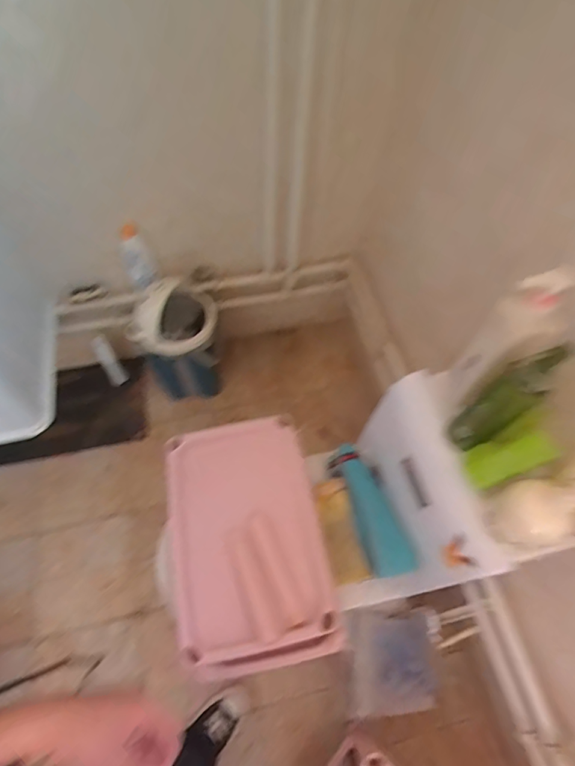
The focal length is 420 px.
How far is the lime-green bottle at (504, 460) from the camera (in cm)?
59.0
